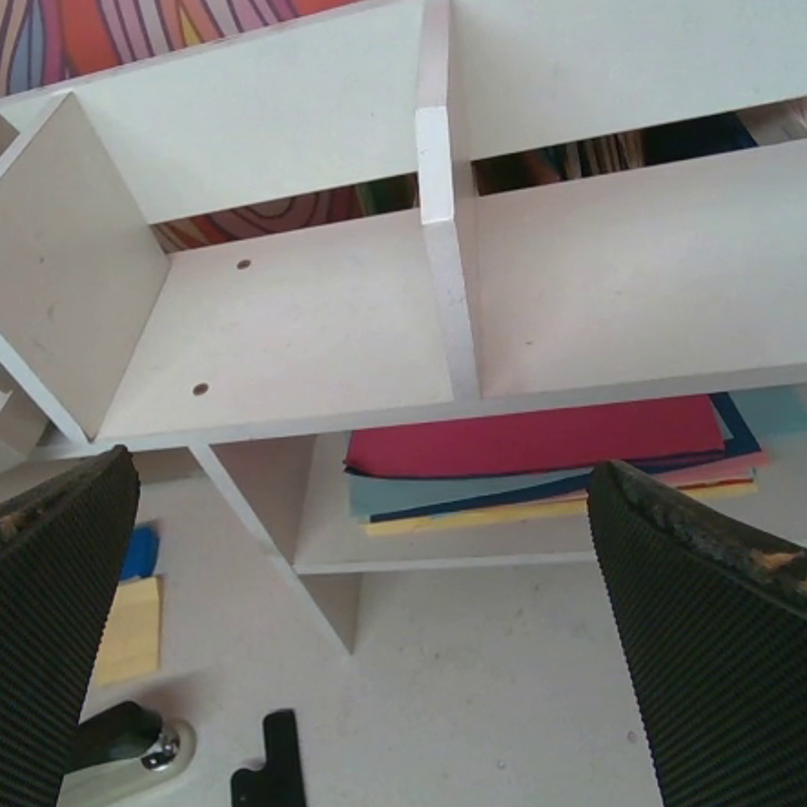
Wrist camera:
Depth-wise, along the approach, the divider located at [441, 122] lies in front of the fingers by 5.3 inches.
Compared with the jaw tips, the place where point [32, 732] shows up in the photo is lower.
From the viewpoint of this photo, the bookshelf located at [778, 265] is 11.8 inches away.
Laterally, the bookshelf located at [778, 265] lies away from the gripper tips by 6.7 inches to the right.
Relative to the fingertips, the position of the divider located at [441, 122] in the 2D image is higher.
